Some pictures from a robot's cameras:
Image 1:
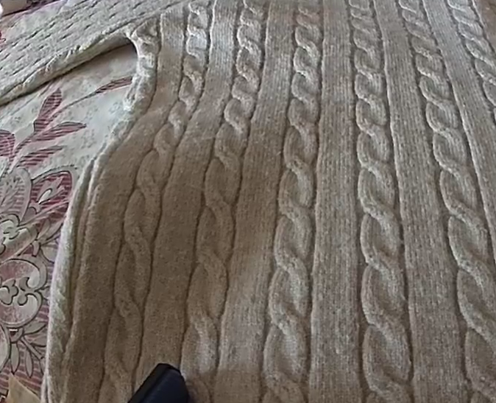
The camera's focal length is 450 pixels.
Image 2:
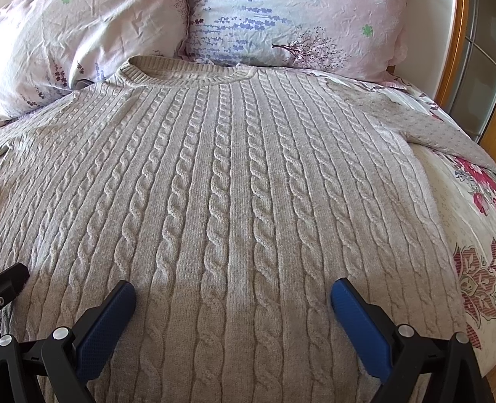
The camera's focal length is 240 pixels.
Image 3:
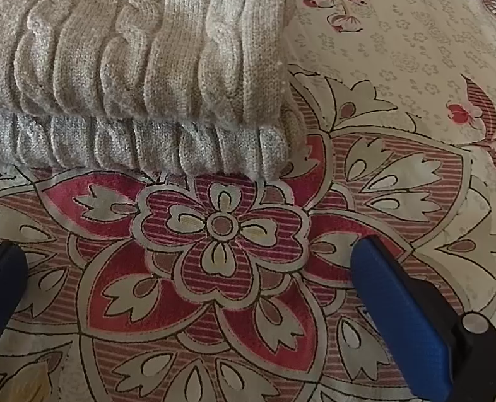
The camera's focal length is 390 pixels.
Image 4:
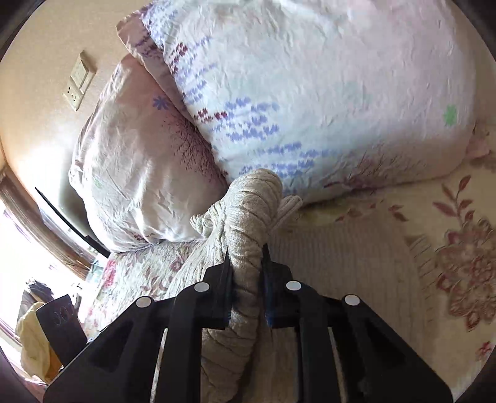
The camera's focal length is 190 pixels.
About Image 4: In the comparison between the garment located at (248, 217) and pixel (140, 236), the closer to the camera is the garment located at (248, 217).
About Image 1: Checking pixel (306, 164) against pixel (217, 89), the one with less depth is pixel (306, 164).
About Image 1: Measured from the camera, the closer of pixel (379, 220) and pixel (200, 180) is pixel (379, 220).
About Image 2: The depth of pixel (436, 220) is 0.142 m.
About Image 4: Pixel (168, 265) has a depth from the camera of 0.348 m.
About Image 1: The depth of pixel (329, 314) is 0.116 m.
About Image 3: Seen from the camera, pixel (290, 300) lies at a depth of 0.116 m.
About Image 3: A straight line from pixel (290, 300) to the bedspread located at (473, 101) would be 0.128 m long.
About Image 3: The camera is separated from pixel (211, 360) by 0.105 m.
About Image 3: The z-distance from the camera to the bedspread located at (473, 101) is 0.159 m.
